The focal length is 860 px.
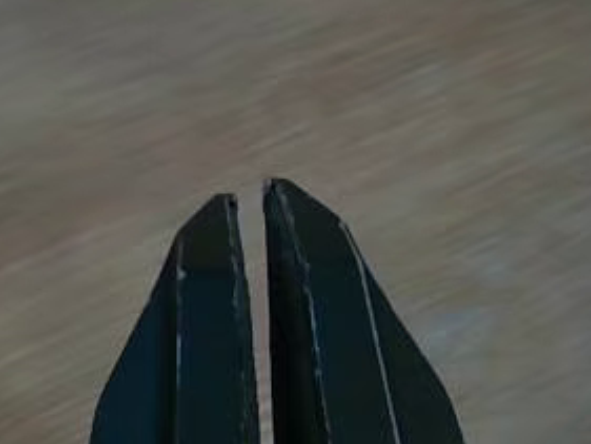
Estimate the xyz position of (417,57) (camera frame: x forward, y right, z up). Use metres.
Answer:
(0.254, 0.035, 0.048)

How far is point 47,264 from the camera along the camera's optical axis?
0.610ft

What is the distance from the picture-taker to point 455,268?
0.214 metres

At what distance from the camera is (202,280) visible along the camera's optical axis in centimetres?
8.6

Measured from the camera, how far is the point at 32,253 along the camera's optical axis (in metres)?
0.186

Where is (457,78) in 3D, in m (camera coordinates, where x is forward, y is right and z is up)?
(0.252, 0.046, 0.041)

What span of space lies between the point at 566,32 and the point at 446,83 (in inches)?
2.10

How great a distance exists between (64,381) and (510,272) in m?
0.108

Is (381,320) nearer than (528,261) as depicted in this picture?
Yes

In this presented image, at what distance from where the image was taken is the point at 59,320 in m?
0.180

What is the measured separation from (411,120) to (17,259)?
112 mm

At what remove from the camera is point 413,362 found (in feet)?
0.267

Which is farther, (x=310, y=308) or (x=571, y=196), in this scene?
(x=571, y=196)

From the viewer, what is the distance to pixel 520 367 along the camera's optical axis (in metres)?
0.203

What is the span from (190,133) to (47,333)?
64mm

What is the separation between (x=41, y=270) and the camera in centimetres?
18.5

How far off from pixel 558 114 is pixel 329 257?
18.3 centimetres

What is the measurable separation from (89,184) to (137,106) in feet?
0.091

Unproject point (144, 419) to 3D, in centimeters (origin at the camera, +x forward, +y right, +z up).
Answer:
(7.3, -1.3, -1.6)

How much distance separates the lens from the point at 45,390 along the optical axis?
0.171 metres

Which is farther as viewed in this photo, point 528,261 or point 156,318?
point 528,261
